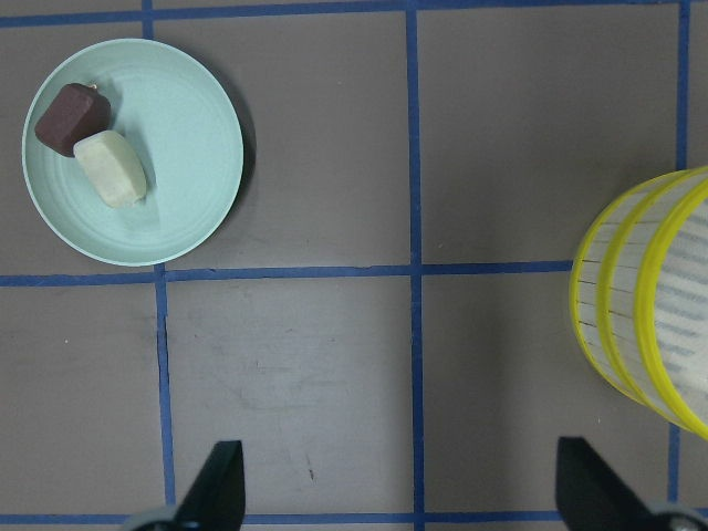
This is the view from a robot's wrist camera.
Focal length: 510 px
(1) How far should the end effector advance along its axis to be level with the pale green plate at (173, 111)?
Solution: 33.0 centimeters from the fingertips.
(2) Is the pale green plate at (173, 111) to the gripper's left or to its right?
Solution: I'd say left.
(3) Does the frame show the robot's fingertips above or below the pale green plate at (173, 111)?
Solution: The robot's fingertips appear below the pale green plate at (173, 111) in the frame.
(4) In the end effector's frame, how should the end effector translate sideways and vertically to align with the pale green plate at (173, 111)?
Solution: Move 18.2 centimeters left and 16.8 centimeters up.
